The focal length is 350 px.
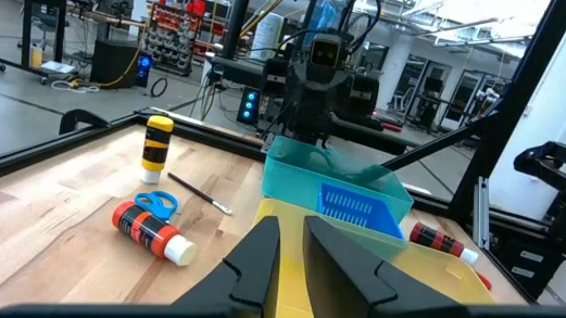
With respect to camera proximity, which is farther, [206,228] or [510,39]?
[510,39]

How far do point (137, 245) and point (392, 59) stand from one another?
502.1 cm

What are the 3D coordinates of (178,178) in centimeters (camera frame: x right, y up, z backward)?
(-16.8, -3.2, -55.4)

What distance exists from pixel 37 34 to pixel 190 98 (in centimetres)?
207.7

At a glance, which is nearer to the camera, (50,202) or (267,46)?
(50,202)

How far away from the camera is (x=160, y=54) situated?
17.303ft

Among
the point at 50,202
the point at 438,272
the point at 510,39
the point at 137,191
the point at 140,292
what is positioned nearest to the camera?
the point at 140,292

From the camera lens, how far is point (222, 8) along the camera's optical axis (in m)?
5.13

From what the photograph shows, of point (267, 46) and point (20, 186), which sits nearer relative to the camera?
point (20, 186)

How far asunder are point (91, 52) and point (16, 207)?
5.13 m

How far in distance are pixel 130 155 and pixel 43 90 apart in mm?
3878

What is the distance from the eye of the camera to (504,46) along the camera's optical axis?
450.1cm

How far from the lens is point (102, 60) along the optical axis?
168.87 inches

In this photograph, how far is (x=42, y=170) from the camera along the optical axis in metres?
0.45

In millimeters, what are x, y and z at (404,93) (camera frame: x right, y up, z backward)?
(1662, 892, -4969)

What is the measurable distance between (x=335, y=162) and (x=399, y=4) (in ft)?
15.05

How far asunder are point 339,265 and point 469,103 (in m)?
5.32

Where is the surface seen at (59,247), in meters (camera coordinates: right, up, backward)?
(-0.221, -0.088, -0.329)

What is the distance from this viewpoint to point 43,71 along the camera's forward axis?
3.88 meters

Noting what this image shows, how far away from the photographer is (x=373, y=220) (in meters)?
0.57

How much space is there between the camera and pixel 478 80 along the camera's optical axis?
4.67 meters

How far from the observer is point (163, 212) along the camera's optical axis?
0.44 metres

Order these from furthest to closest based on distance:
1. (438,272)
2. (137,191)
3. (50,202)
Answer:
1. (137,191)
2. (438,272)
3. (50,202)
